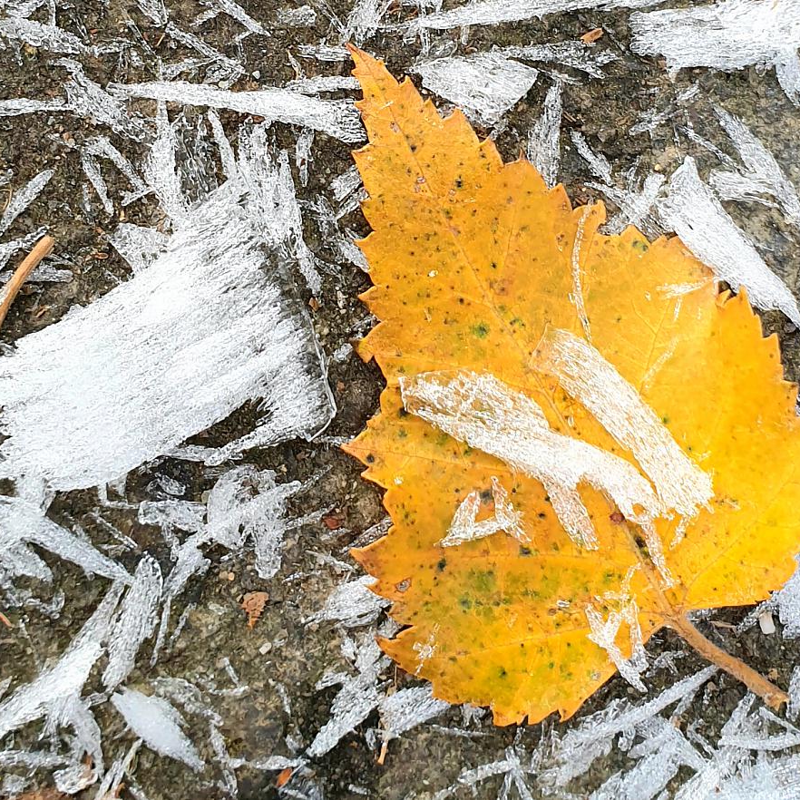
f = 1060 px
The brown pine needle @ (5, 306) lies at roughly 8.6 centimeters from the camera.
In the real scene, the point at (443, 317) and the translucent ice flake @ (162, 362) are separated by 2.3 centimeters, point to point.
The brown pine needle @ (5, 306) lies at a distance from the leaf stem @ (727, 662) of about 6.5 centimeters.
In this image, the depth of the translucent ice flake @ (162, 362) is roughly 8.5 centimeters.
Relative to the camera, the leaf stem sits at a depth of 8.5 centimeters.
